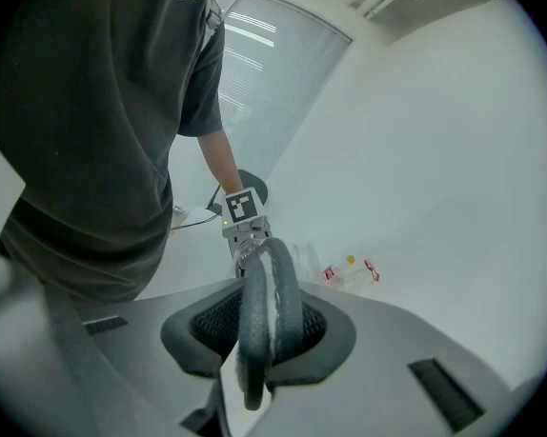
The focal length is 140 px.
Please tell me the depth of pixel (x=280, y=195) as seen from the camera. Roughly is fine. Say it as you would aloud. one hundred twelve centimetres
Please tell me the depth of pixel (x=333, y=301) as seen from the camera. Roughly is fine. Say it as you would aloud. eight centimetres
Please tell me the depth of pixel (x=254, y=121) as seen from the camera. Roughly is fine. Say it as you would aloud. one hundred eleven centimetres
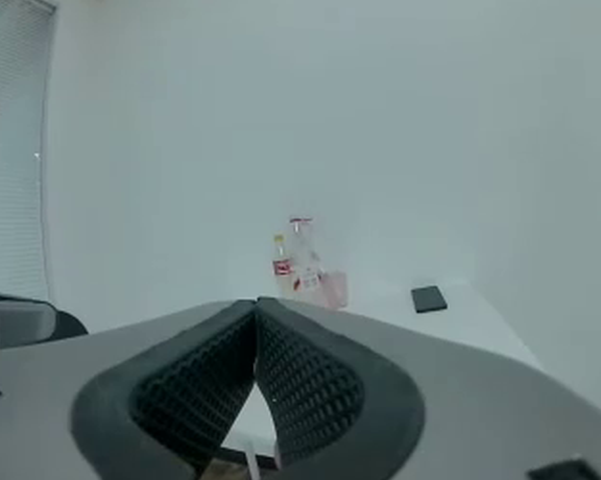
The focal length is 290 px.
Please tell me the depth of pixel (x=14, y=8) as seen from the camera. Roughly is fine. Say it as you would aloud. seventy-five centimetres
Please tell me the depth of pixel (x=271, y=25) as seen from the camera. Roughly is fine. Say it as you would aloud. ninety centimetres
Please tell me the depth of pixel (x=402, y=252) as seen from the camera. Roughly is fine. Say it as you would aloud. ninety-one centimetres
